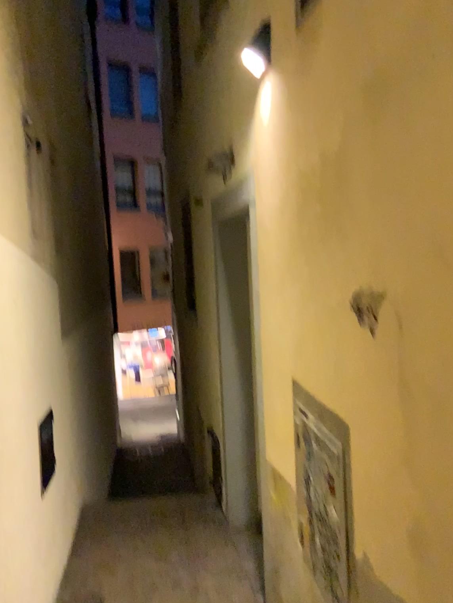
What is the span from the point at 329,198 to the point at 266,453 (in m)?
1.87

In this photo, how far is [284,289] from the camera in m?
3.03

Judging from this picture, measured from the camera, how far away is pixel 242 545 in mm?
4617

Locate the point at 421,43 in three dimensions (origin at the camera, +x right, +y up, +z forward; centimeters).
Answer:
(43, 57, 140)

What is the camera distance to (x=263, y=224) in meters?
3.45

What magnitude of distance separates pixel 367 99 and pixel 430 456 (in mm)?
971

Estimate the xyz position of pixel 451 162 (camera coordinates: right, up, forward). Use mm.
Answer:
(458, 284, 1301)

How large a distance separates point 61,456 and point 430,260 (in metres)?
4.00

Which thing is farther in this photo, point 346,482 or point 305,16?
point 305,16

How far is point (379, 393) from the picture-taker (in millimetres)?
1768

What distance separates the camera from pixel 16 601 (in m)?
3.21

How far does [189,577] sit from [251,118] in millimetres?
3038

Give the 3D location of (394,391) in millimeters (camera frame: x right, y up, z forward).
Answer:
(443, -236, 1662)

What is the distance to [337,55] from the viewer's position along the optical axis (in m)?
2.01

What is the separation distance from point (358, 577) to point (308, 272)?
1.12m

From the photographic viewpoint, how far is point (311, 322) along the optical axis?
245 centimetres

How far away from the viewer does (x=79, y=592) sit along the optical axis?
14.1ft

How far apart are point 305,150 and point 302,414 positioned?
3.51 ft

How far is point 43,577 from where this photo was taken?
3997 mm
